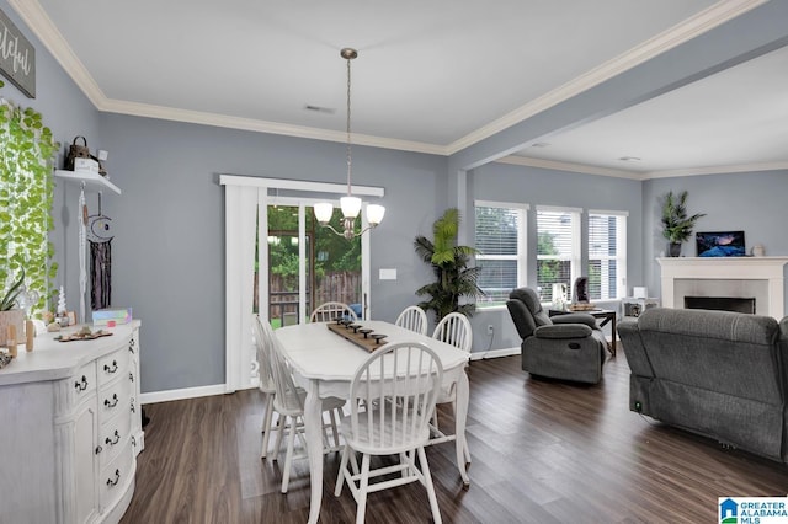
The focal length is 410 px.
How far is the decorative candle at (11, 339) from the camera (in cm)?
175.0
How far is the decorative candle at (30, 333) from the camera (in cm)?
187.5
